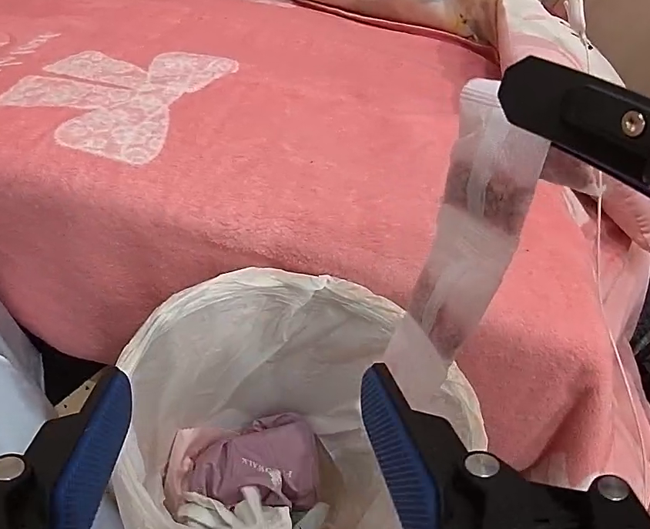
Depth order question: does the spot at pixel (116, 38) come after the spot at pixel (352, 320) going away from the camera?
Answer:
yes
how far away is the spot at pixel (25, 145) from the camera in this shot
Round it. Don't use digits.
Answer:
fourteen inches
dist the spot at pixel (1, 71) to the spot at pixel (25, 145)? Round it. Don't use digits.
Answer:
eight inches
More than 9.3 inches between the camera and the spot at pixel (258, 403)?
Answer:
yes
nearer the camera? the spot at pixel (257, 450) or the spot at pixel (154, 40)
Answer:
the spot at pixel (257, 450)
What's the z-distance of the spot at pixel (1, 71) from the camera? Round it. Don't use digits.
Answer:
seventeen inches
